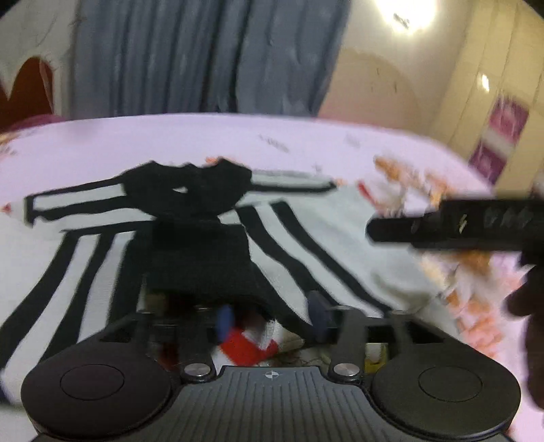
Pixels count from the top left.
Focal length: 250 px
How far is it from the point at (351, 274) over to the point at (258, 241)? I need it in millimetres. A rough figure will do. Leave out the unit. -> 86
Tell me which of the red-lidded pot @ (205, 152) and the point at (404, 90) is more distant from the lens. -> not in this picture
Let me know the depth of the point at (229, 53). I need it in millimetres. A rough figure will do. Leave out the unit. -> 1126
camera to the sweater @ (340, 231) distance pls
I need it in millimetres. A rough figure will do. Leave out the unit. -> 255
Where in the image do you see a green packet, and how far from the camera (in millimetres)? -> no green packet in this image
